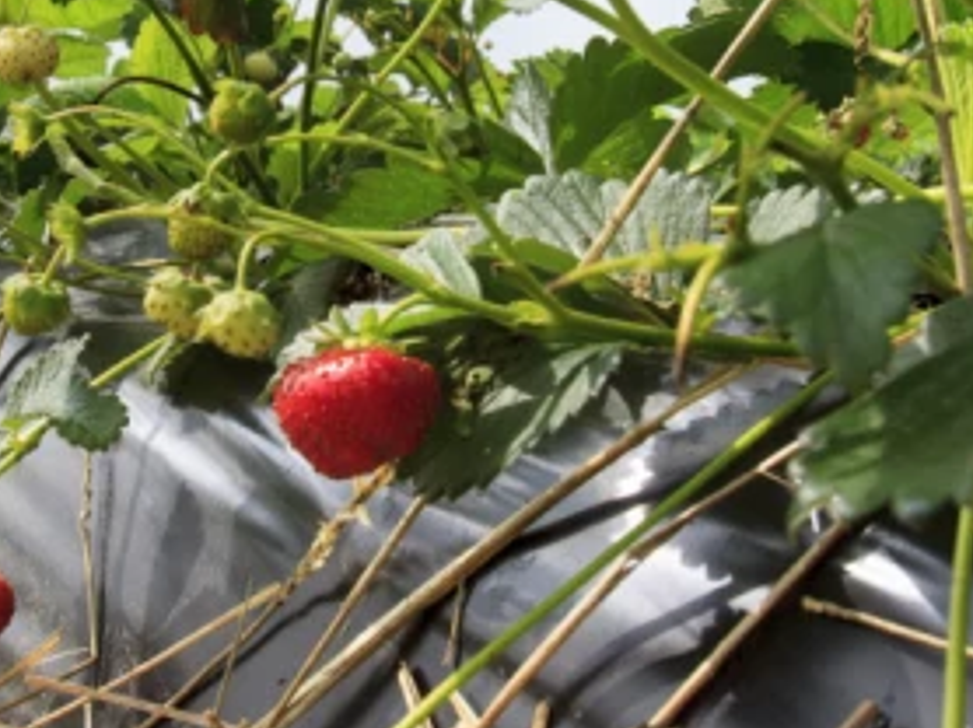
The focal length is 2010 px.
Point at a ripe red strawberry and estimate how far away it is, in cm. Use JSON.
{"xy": [358, 407], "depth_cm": 41.1}
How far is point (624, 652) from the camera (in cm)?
40.1
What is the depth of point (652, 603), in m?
0.403
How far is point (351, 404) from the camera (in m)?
0.411
